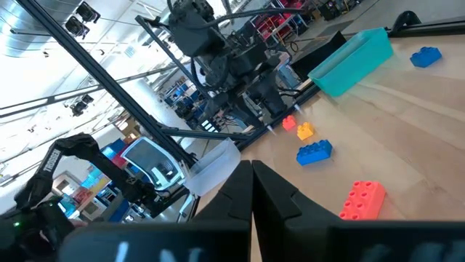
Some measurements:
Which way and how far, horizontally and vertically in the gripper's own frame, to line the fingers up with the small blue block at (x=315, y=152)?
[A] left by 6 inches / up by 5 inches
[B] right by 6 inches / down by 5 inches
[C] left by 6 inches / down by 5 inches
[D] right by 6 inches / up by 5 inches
B
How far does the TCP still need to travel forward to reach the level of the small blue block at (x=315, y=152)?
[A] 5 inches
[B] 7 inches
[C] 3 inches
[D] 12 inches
D
